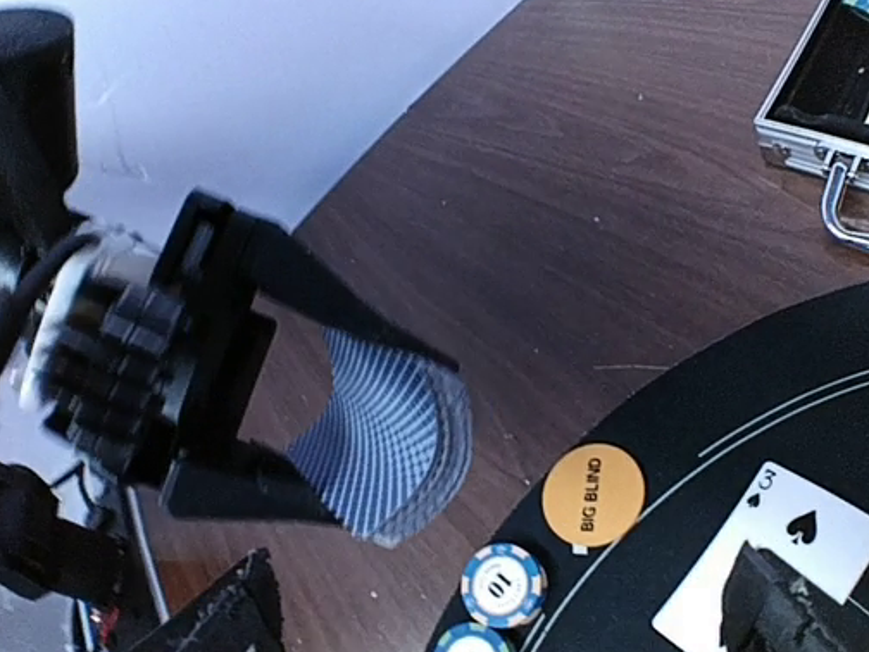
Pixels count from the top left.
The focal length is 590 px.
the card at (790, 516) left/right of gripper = right
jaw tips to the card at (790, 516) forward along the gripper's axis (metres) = 0.086
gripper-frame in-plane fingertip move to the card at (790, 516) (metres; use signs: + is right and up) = (0.117, -0.083)
